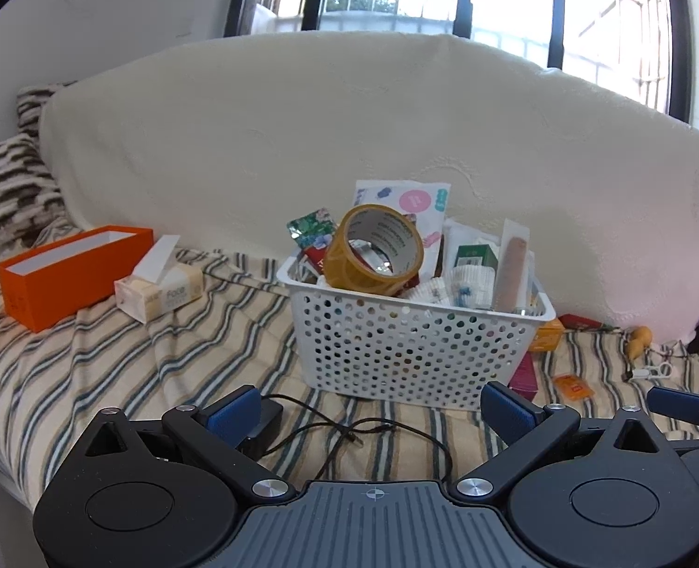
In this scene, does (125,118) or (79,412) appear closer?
(79,412)

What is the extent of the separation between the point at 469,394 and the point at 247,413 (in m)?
0.32

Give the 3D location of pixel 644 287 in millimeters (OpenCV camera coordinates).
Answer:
(549, -3, 480)

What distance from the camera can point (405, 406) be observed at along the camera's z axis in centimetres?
39.4

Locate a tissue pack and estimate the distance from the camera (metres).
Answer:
(157, 290), 0.506 metres

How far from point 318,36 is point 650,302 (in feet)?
2.80

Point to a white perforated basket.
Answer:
(405, 351)

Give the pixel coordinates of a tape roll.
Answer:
[374, 250]

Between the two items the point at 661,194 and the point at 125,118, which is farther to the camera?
the point at 125,118

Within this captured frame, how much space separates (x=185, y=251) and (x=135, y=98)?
49.8 centimetres

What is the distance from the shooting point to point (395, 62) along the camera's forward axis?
0.57 m

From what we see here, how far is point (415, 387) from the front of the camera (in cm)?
38.0

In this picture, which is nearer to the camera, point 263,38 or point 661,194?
point 661,194

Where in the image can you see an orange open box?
(70,276)

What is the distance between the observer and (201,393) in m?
0.38

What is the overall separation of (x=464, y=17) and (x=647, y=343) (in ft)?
3.52

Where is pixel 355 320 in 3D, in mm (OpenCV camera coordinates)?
(6, 36, 348)

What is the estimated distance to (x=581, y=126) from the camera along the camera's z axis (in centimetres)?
47.9

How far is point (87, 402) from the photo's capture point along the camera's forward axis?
1.085 ft

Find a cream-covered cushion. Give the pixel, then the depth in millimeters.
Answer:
[358,136], 610 millimeters

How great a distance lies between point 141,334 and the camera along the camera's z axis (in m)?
0.47

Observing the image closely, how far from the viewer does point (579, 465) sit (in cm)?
5.5
